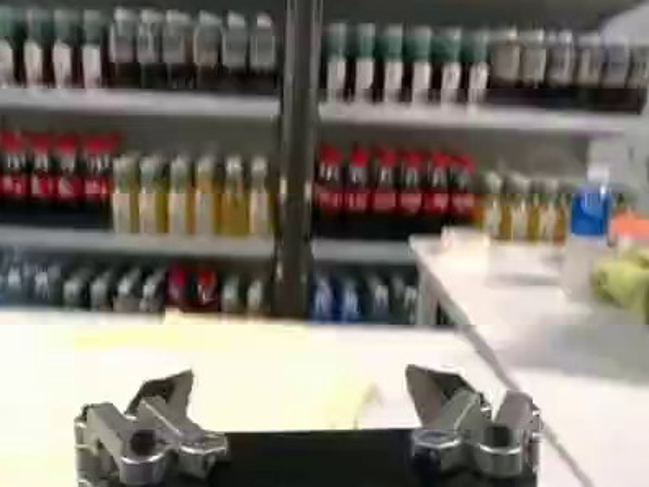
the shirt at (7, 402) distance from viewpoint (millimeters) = 392
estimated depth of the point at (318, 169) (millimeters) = 1370
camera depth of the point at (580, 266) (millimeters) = 764
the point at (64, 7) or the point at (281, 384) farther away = point at (64, 7)
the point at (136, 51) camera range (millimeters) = 1303
